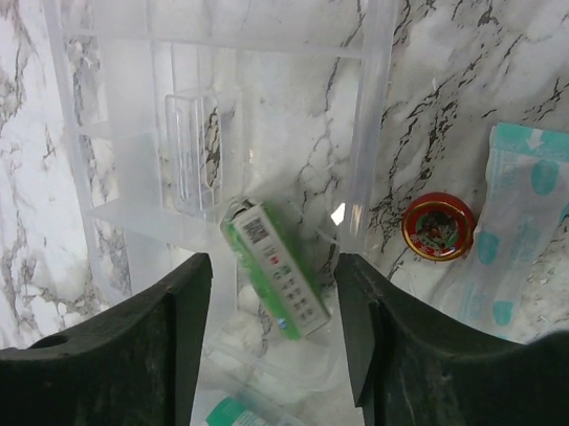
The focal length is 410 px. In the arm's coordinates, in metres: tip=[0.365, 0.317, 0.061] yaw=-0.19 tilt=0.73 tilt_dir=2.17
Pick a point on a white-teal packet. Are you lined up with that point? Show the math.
White-teal packet: pixel (539, 167)
Where the gripper would land if it went straight down: (327, 222)
Gap right in the image ≈ 0.075 m
Gap up in the image ≈ 0.038 m
Image right, in the arm's axes = (cos(yaw), sin(yaw)) = (cos(-0.19), sin(-0.19)) = (0.982, -0.189)
Image up, in the arm's axes = (-sin(yaw), cos(yaw)) = (0.189, 0.982)
Move = gap right * image right + gap up * image up = 0.075 * (0.982, -0.189) + 0.038 * (0.189, 0.982) = (0.081, 0.023) m
Goal = tip + move = (0.365, 0.317) + (0.081, 0.023) = (0.446, 0.340) m
Distance to move = sqrt(0.081^2 + 0.023^2) = 0.084 m
Lined up (within 0.02 m)? 0.084 >= 0.02, so no
